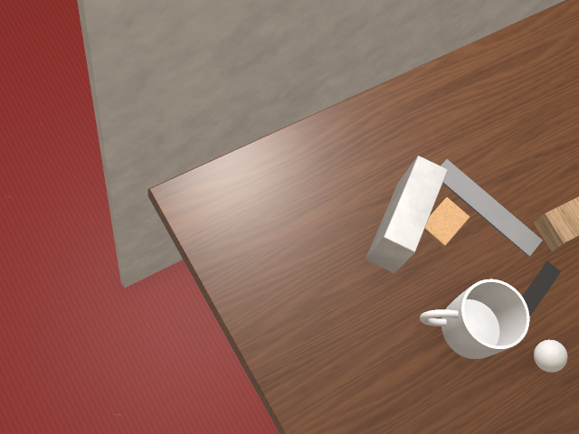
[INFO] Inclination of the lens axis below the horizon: 67 deg
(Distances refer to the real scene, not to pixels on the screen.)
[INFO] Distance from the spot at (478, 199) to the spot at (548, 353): 239 millimetres
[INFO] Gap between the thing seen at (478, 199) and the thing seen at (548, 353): 125 millimetres
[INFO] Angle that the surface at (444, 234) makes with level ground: 0 deg
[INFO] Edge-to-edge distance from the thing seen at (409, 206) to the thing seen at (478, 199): 34 millimetres
